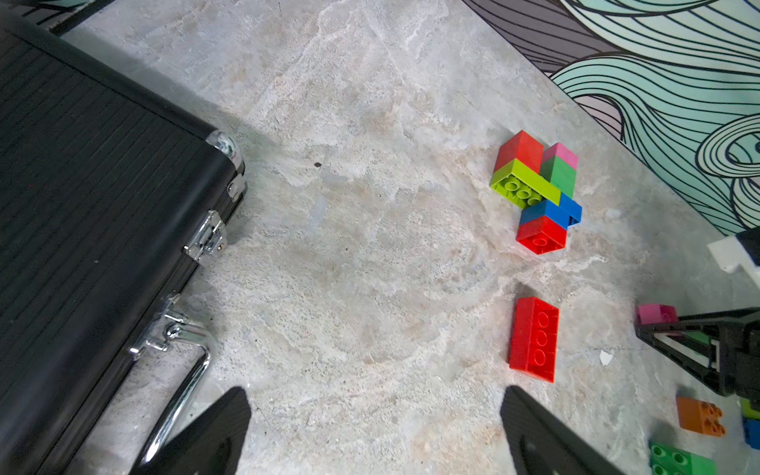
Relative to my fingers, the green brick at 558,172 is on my right.
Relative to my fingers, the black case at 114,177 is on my left.
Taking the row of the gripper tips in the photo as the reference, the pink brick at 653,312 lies above it.
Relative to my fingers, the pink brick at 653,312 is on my right.
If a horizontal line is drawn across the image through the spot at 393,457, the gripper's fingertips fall above it.
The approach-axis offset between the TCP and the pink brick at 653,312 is 189 millimeters.
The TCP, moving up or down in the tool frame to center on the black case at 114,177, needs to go 57 millimeters up.
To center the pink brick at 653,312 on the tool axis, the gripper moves 337 millimeters right and 128 millimeters down.
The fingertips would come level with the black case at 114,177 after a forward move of 66 millimeters.
